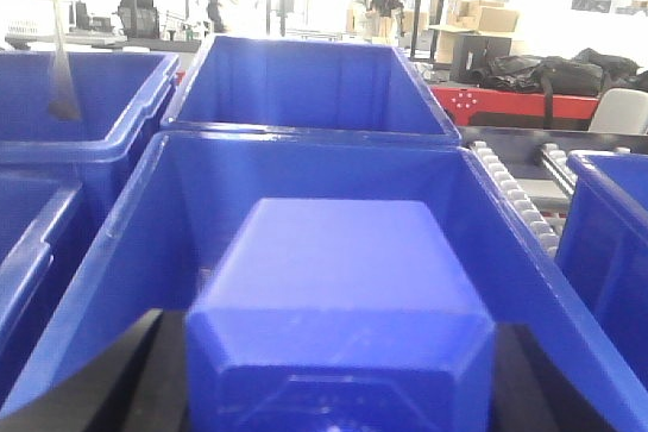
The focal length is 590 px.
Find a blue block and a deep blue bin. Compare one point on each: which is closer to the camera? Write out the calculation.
Blue block: at (340, 325), depth ≈ 7.9 cm
Deep blue bin: at (187, 198), depth ≈ 63.0 cm
Depths: 7.9 < 63.0
Closer to the camera: blue block
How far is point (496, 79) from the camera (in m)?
2.541
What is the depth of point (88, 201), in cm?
53.4
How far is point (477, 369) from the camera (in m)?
0.078
